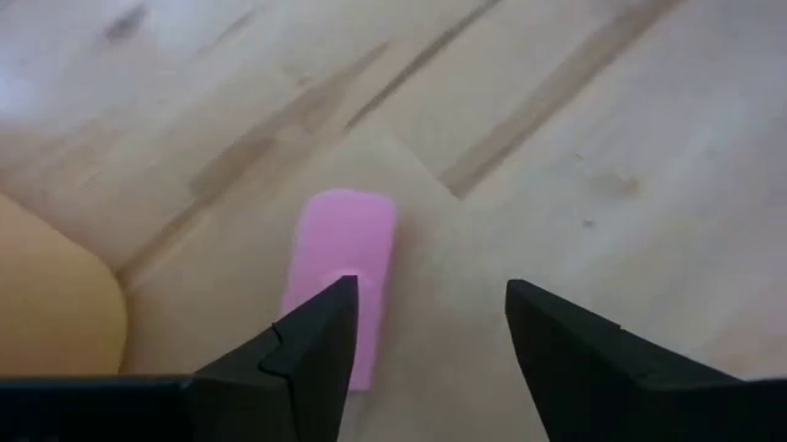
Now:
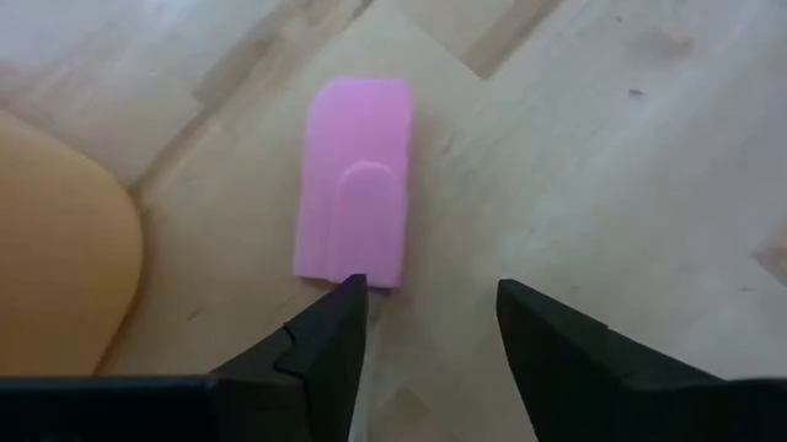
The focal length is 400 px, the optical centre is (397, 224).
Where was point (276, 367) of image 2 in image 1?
on the gripper
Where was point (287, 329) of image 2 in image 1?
on the gripper
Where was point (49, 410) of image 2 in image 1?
on the gripper
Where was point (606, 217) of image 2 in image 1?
hidden
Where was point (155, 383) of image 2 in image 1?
on the gripper
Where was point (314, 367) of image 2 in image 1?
on the gripper
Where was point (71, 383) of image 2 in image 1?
on the gripper
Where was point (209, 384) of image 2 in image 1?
on the gripper
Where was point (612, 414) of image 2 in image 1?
on the gripper
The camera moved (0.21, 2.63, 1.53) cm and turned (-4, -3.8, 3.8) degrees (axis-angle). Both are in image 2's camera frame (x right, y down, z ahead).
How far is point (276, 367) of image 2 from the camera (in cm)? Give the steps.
Same point in image 1: it moves with the camera, so can't triangulate
Depth ≈ 6.0 cm
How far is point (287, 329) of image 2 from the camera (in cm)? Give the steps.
Same point in image 1: it moves with the camera, so can't triangulate
Depth ≈ 7.4 cm
